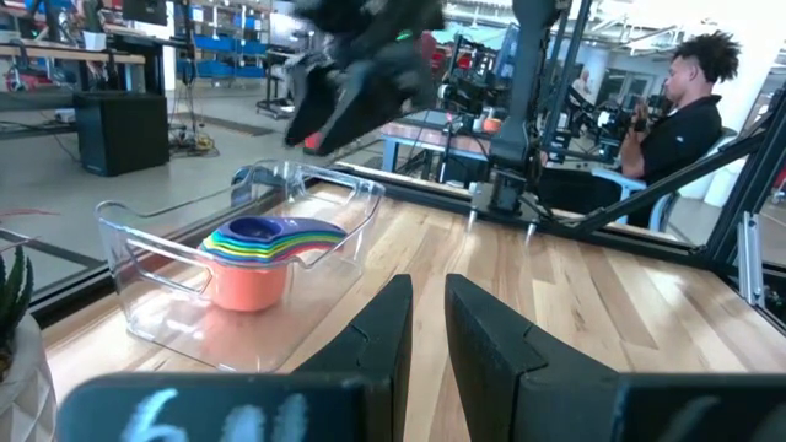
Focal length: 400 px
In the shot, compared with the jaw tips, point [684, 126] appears higher.
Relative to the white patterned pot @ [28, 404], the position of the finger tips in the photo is higher.
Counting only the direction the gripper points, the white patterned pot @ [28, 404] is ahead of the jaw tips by 11 millimeters.
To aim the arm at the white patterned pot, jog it 138 millimeters to the left and 50 millimeters down.
